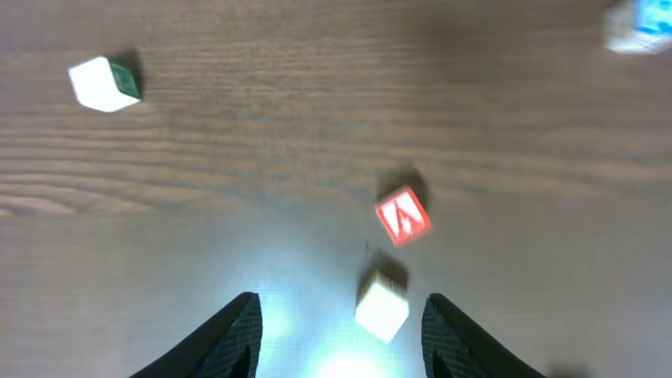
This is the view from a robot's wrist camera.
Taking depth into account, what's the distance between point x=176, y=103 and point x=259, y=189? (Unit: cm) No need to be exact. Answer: About 10 cm.
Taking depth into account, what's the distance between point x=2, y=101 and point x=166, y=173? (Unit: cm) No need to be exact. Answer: About 16 cm.
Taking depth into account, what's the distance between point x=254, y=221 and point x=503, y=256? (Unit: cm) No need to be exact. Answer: About 20 cm.
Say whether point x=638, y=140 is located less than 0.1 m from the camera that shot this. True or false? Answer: False.
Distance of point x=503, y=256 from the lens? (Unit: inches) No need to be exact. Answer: That's 11 in.
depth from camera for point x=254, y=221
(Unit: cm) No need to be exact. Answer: About 28 cm.
